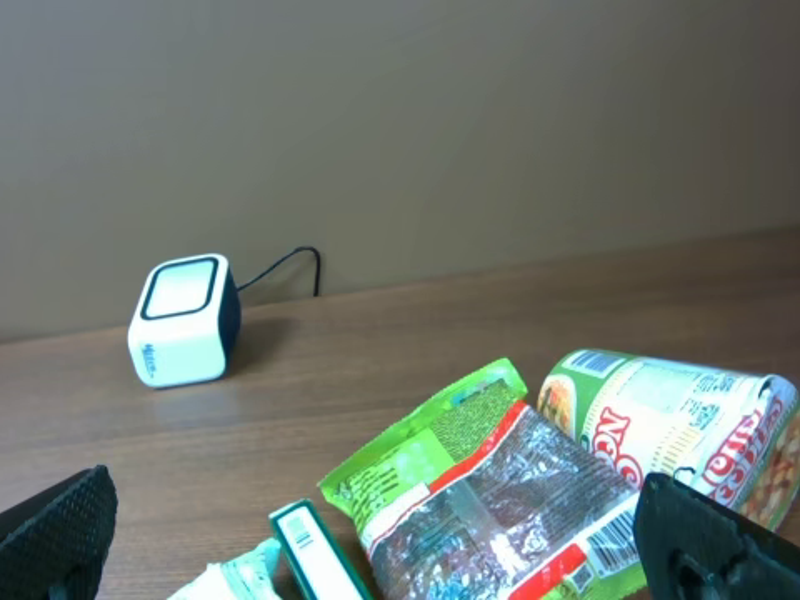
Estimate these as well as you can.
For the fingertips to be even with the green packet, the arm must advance 123 mm.
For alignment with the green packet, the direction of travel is right.
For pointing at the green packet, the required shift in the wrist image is down.
